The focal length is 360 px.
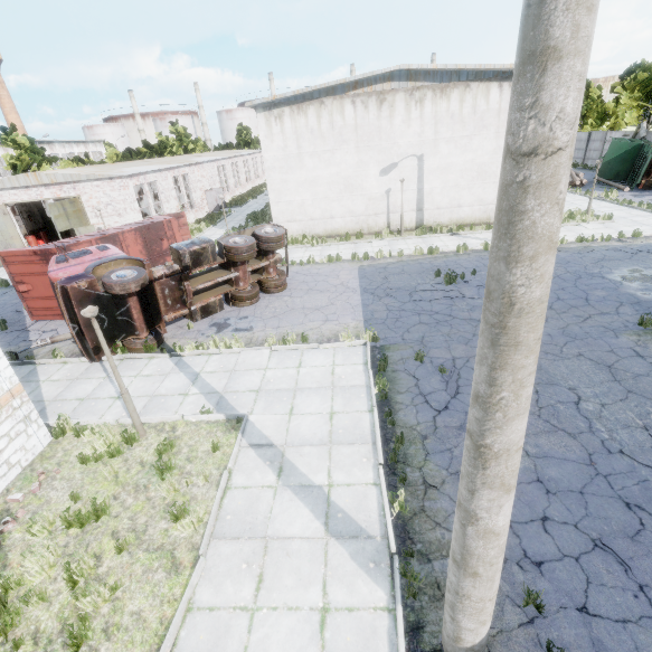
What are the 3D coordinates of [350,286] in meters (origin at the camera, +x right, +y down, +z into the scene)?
(1.08, -1.74, 15.65)

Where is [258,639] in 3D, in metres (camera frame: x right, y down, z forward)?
(-0.90, 4.19, 4.93)

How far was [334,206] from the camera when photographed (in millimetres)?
22525

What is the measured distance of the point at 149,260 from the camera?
1690 centimetres

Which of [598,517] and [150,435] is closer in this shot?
[598,517]

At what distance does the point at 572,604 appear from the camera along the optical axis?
4899mm

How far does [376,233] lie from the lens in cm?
2276

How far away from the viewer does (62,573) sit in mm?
5932

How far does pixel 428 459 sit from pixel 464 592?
3553 mm

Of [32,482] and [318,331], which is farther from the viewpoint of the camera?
[318,331]

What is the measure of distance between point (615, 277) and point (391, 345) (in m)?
9.93

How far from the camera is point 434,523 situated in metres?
6.08

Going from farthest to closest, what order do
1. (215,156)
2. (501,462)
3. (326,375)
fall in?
1. (215,156)
2. (326,375)
3. (501,462)

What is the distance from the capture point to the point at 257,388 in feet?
32.1

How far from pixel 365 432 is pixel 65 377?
9619mm

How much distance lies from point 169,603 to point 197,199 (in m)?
35.2

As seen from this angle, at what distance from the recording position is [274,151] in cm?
2117

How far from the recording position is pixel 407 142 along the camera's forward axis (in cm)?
2065

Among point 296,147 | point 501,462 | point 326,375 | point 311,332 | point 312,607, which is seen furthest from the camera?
point 296,147

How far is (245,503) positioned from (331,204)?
19.3 m

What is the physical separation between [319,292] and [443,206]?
11.9 m

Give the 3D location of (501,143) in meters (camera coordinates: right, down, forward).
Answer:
(10.18, -10.60, 20.48)

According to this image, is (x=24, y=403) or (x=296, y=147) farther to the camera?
(x=296, y=147)
